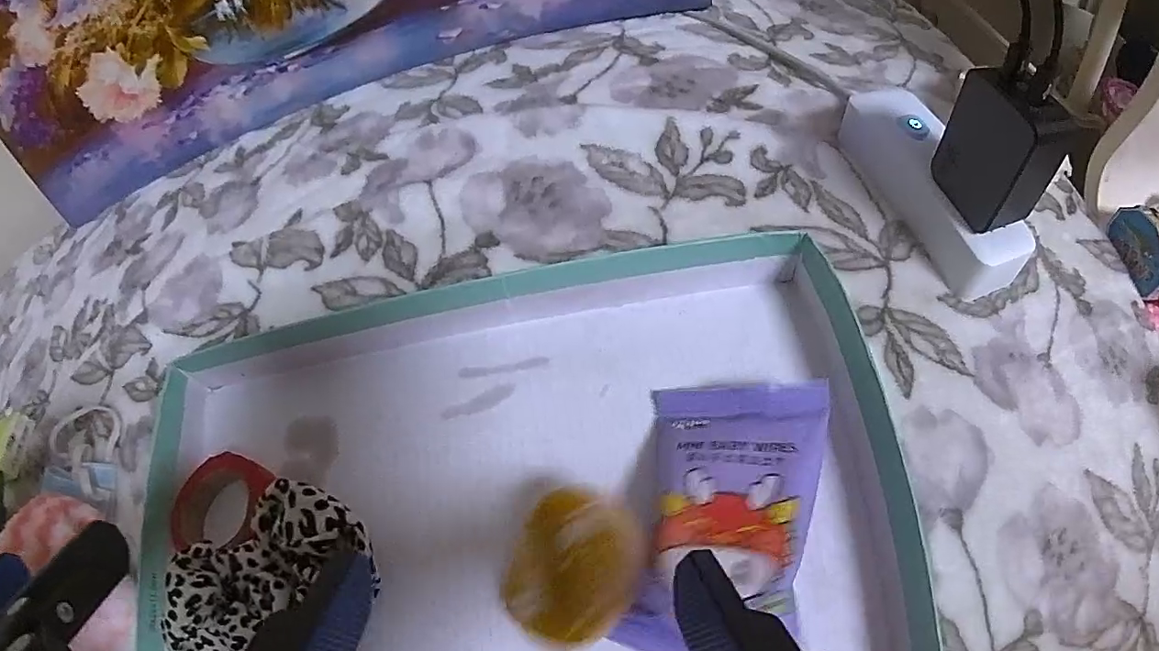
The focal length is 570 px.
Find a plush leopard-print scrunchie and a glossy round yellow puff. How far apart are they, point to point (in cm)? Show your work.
Plush leopard-print scrunchie: at (223, 591), depth ≈ 17.5 cm
Glossy round yellow puff: at (575, 570), depth ≈ 17.3 cm
Gap across the image ≈ 12.5 cm
Depth gap = 17.5 − 17.3 = 0.2 cm
Total distance = √(gap across the image² + depth gap²) = √(12.5² + 0.2²) = 12.5 cm
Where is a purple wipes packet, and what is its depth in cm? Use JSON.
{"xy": [738, 455], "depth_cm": 17.6}
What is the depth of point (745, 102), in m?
0.265
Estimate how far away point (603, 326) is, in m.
0.225
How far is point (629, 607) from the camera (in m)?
0.173
